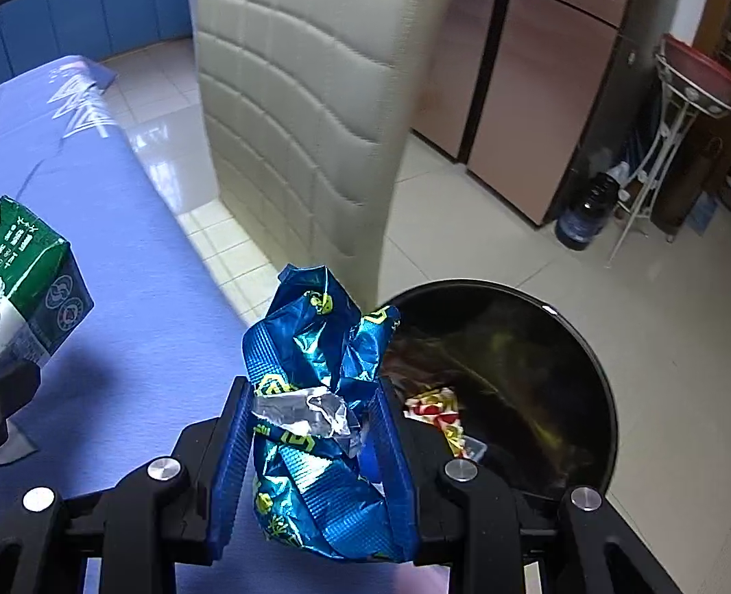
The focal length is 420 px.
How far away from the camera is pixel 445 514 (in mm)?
70

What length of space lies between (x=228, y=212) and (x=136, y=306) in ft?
1.727

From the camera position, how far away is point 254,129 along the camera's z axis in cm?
48.0

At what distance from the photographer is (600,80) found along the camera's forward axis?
0.978m

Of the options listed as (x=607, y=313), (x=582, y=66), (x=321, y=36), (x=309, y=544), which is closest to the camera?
(x=309, y=544)

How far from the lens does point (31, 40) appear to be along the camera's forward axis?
1.733 meters

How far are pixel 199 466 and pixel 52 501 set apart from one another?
0.104ft

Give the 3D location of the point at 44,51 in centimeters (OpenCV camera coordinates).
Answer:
(-208.5, -167.0, 185.8)

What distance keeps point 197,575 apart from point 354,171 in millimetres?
303

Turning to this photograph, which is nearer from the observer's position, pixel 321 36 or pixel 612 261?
pixel 321 36

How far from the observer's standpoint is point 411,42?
0.827ft

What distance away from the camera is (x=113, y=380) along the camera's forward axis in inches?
7.05

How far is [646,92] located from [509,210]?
808 mm

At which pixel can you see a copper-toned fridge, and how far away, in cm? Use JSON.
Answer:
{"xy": [538, 9], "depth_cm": 99.6}

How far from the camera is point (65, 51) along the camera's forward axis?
197.3 cm

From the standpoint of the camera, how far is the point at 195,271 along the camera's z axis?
0.767ft

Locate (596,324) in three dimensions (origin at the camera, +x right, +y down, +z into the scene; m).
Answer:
(0.770, 0.090, 1.251)

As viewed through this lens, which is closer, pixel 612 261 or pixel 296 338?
pixel 296 338
